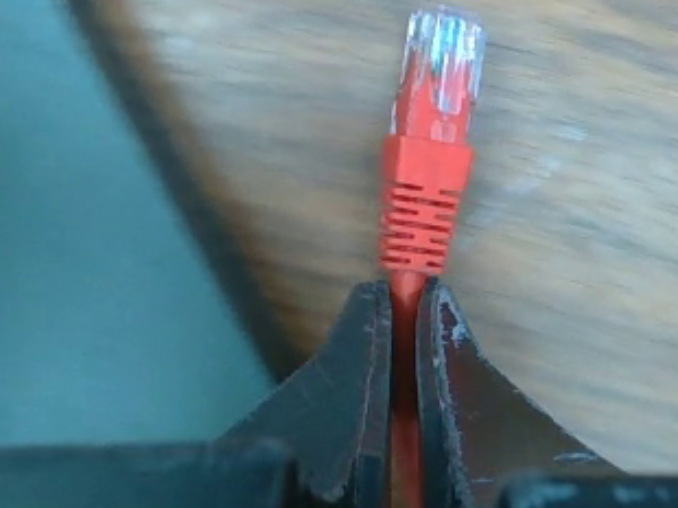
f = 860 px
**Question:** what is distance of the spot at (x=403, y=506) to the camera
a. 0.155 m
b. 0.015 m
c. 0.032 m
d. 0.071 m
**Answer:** a

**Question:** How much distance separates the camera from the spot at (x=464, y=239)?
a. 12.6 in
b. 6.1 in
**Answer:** b

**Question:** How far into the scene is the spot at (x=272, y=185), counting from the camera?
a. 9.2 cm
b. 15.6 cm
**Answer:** b

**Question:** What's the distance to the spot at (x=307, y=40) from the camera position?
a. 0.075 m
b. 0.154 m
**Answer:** b

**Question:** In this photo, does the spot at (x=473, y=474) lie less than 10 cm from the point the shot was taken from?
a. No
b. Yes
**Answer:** b

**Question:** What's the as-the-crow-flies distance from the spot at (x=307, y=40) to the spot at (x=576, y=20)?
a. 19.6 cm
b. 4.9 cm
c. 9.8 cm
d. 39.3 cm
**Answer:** b

